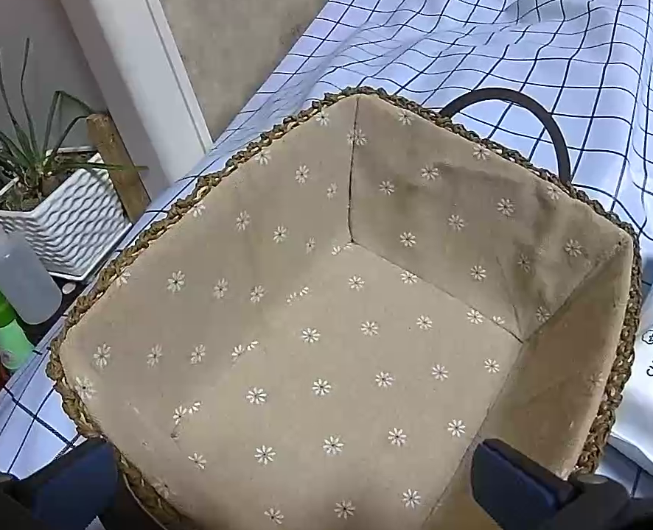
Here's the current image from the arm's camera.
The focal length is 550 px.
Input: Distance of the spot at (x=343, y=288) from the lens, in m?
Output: 0.318 m
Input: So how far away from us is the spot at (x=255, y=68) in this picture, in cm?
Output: 64.5 cm
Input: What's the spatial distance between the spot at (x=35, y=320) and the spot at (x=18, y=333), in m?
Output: 0.160 m
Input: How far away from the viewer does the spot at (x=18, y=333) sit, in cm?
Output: 71.4 cm
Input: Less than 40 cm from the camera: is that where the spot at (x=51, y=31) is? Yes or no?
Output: No
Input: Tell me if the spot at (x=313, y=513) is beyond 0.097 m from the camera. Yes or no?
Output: Yes
